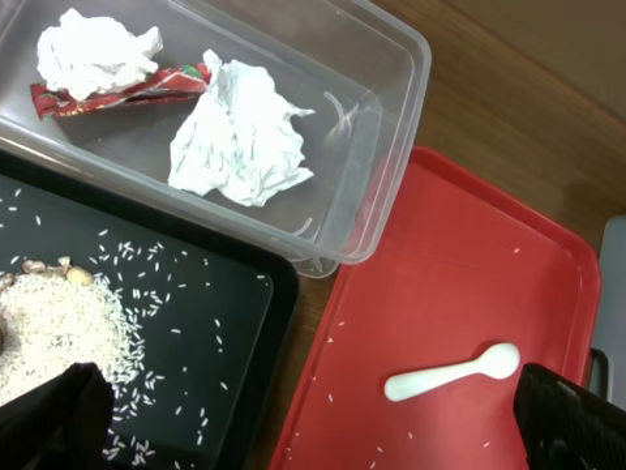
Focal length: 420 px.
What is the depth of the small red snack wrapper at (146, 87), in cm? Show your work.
Real span: about 12.4 cm
Endpoints: (33, 102), (209, 80)
Span in the image = sqrt((209 - 33)^2 + (102 - 80)^2) = 177 px
Distance from the camera = focal length * real span / span in the image = 420 * 12.4 / 177 = 29.4 cm
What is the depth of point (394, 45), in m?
0.323
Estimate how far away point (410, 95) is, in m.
0.315
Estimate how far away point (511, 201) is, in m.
0.441
